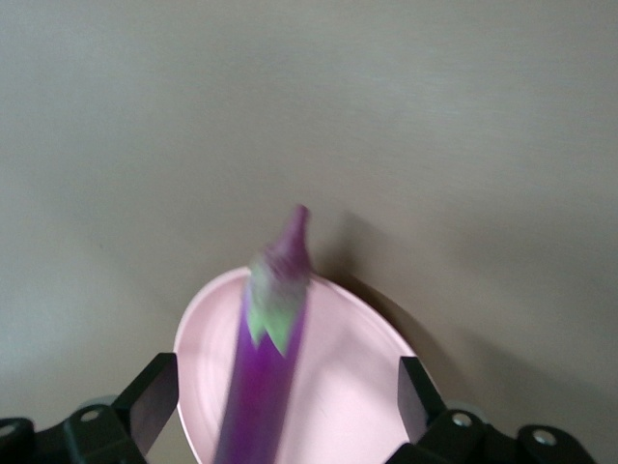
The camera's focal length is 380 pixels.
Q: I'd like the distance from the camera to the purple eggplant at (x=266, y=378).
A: 19.0 cm
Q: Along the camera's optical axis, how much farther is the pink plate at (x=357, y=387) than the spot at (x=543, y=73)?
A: 6.1 cm
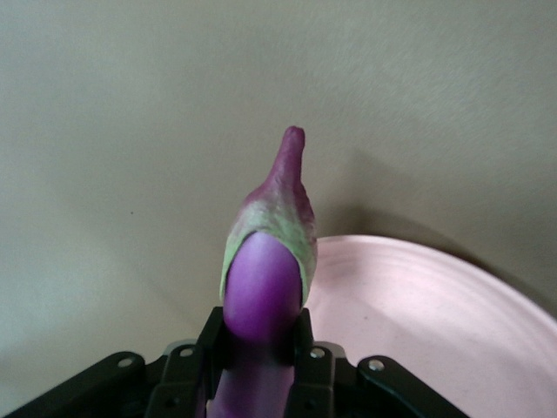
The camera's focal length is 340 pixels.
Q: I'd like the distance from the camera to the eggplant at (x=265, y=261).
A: 12.0 cm
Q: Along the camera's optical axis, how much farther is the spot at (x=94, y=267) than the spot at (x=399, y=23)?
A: 17.4 cm
